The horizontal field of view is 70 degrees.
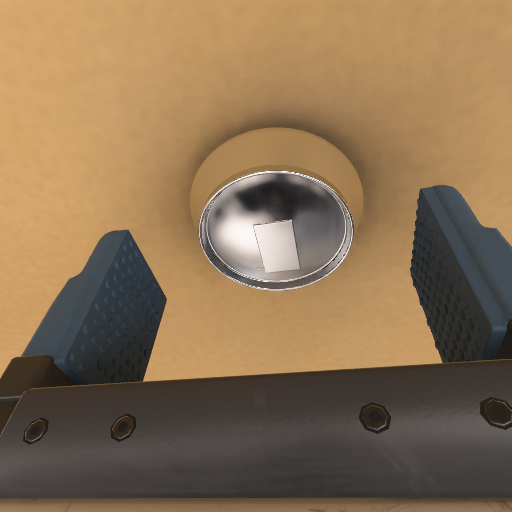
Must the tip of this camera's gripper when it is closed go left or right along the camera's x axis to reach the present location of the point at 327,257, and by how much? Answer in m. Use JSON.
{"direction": "right", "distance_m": 0.021}

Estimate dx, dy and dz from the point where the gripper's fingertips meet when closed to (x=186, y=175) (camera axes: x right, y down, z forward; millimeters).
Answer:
(-34, -31, 16)

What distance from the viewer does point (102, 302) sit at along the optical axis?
0.11 meters

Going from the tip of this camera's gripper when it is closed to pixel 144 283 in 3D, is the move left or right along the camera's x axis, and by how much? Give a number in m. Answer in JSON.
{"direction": "left", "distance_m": 0.047}

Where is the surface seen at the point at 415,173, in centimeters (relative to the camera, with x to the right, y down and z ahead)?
(6.2, -3.2, 14.2)

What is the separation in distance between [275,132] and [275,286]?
60 millimetres

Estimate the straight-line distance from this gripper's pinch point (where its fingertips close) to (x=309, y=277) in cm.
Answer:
2.3

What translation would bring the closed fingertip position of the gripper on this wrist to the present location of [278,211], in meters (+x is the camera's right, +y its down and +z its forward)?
(0.001, -0.014, -0.007)

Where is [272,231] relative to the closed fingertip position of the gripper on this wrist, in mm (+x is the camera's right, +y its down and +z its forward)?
(-1, -7, -2)

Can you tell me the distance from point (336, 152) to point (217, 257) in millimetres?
58

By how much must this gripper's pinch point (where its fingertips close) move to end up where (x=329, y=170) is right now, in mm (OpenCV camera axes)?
(17, -26, -13)

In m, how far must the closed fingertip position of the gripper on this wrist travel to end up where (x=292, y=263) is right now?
0.01

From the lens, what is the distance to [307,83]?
0.399 ft

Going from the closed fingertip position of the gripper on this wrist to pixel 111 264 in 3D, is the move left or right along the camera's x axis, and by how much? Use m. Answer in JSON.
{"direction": "left", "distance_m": 0.051}

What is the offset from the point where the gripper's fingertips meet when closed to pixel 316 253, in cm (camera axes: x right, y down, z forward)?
(1.6, 0.1, 0.6)

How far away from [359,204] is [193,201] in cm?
6.0

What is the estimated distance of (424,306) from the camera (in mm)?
118

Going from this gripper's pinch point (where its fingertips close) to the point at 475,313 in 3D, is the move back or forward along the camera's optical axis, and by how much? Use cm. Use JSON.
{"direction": "back", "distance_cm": 5.2}

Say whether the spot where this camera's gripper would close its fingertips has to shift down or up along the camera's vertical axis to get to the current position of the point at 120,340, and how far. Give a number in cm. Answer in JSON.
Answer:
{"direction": "down", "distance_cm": 2.8}

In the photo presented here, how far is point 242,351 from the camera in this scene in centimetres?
23.2
